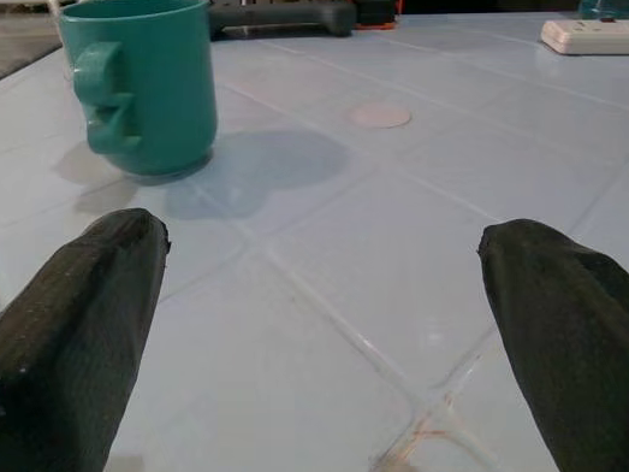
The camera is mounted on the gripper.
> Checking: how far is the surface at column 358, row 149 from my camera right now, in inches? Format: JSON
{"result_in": 12.6}
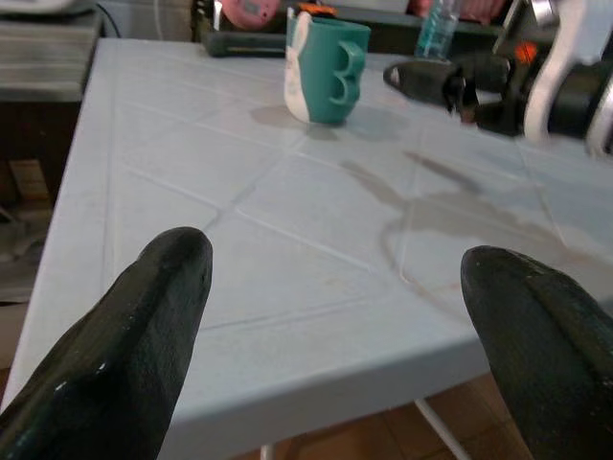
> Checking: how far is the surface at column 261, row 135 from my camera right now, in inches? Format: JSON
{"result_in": 14.3}
